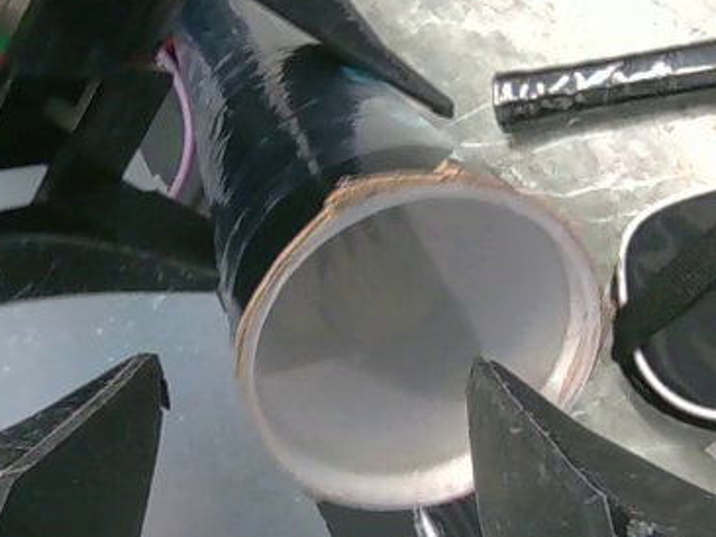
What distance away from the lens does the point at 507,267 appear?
140 mm

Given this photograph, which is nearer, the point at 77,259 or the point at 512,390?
the point at 512,390

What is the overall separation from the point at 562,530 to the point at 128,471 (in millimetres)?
74

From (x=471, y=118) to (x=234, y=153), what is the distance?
27.2cm

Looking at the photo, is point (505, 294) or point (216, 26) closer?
point (505, 294)

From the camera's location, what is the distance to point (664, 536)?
0.07 m

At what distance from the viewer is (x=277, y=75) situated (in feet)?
0.65

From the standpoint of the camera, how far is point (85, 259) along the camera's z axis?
19.0cm

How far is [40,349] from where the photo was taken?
0.54 metres

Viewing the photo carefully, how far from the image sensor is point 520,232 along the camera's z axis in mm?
136

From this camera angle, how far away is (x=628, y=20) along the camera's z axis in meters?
0.40

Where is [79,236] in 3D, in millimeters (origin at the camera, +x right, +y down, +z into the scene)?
(-68, -8, 186)

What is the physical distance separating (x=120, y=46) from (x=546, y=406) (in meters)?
0.14

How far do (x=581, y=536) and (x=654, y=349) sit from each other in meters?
0.26

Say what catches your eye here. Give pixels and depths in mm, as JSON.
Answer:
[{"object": "black racket handle", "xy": [677, 59], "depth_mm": 360}]

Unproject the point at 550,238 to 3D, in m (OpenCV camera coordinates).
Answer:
(0.033, -0.005, 0.134)

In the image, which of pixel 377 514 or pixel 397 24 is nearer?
pixel 377 514

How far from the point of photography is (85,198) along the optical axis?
211mm
